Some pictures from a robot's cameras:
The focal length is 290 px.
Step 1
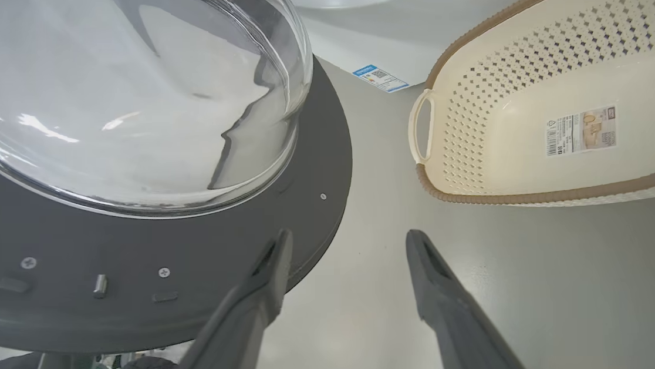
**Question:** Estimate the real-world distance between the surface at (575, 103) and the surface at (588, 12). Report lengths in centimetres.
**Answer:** 11.9

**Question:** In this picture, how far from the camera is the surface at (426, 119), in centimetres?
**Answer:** 50.5

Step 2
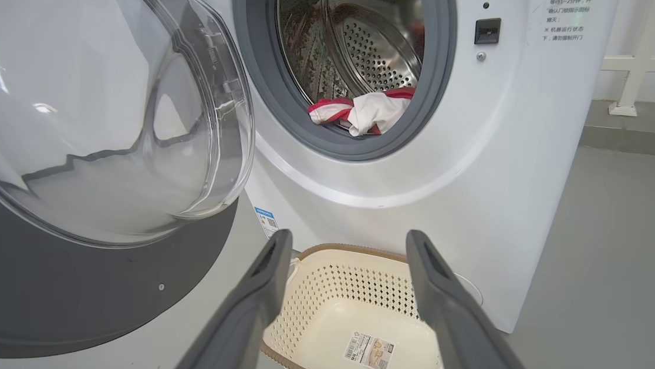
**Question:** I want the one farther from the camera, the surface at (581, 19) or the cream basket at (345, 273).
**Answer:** cream basket at (345, 273)

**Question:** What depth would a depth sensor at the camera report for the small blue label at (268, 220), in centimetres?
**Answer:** 68.3

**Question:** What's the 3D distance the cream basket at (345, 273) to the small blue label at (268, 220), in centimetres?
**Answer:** 23.2

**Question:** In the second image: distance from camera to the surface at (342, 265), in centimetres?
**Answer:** 56.1

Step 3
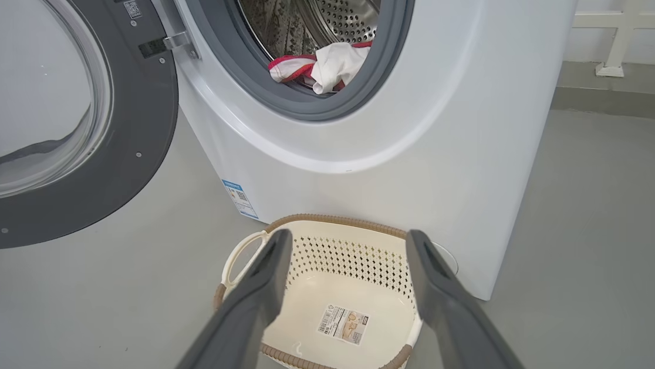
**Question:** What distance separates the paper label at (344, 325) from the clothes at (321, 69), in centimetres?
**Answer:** 42.5

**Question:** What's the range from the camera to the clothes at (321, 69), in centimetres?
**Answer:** 44.4

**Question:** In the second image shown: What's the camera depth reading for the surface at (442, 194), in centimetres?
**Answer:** 38.2

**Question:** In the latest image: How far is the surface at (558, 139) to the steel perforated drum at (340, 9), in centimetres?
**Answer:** 65.3

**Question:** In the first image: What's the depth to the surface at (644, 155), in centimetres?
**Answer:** 30.8

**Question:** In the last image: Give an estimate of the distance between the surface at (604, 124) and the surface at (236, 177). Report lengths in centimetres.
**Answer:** 97.6

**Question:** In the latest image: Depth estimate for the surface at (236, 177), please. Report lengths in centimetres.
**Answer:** 61.6

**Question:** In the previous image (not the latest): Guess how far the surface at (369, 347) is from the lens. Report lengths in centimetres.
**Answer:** 51.0

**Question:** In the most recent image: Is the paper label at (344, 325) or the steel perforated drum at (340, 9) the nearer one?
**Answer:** paper label

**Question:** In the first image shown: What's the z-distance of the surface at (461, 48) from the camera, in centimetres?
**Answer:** 41.1

